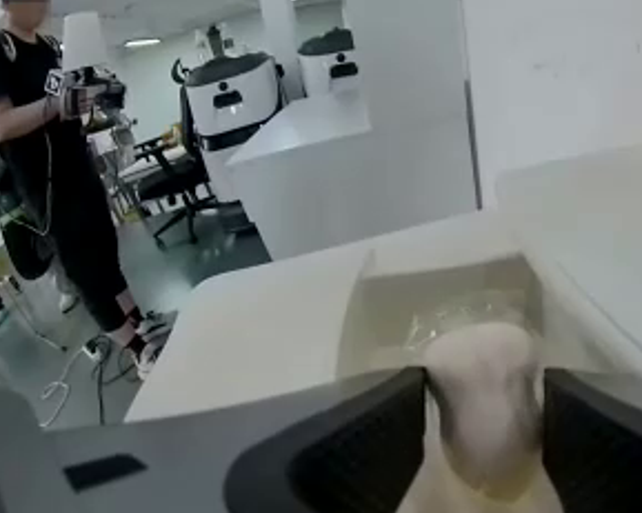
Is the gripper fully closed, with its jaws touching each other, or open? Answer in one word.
Open

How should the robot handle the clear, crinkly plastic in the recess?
gently, without snagging or tearing it

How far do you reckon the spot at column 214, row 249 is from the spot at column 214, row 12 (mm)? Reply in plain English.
Between the spot at column 214, row 249 and the spot at column 214, row 12, the distance is 2960mm.

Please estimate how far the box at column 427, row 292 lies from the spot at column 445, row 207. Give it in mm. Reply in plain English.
The distance separating the box at column 427, row 292 and the spot at column 445, row 207 is roughly 779mm.

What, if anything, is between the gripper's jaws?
a pale, rounded object

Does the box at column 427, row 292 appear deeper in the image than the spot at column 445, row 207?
No

